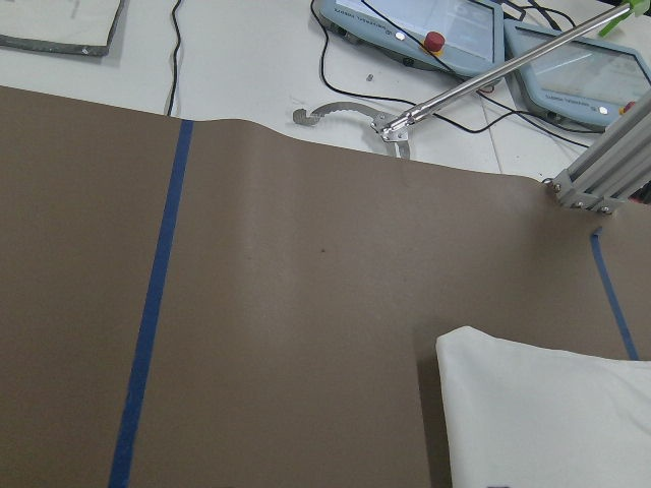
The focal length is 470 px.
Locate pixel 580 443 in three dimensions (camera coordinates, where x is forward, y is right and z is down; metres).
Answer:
(0.348, 0.188, 0.146)

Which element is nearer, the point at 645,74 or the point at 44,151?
the point at 44,151

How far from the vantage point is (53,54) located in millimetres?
550

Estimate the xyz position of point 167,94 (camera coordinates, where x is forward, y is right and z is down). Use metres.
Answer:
(0.567, -0.190, -0.183)

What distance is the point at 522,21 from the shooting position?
0.83m

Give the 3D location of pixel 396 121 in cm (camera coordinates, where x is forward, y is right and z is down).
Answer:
(61.1, 9.0, -16.2)

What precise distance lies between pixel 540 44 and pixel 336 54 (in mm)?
377

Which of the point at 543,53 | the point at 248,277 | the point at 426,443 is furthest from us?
the point at 543,53

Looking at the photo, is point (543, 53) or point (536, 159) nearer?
point (536, 159)

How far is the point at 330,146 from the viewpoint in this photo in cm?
44.1

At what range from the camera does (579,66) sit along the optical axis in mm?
807

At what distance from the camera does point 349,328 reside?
0.35 metres

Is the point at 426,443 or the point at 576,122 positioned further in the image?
the point at 576,122

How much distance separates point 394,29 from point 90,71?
42.4 centimetres

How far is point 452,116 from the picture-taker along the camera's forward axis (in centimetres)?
68.8

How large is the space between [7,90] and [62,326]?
213 millimetres

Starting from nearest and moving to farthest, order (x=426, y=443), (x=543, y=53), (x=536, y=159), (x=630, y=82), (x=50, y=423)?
(x=50, y=423)
(x=426, y=443)
(x=536, y=159)
(x=543, y=53)
(x=630, y=82)

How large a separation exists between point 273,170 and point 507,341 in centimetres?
23.8

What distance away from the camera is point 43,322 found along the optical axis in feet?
0.96

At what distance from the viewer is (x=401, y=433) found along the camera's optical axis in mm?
317

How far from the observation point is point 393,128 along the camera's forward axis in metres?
0.61

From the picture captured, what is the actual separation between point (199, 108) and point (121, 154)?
0.703 feet

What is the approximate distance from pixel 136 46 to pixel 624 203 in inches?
23.77
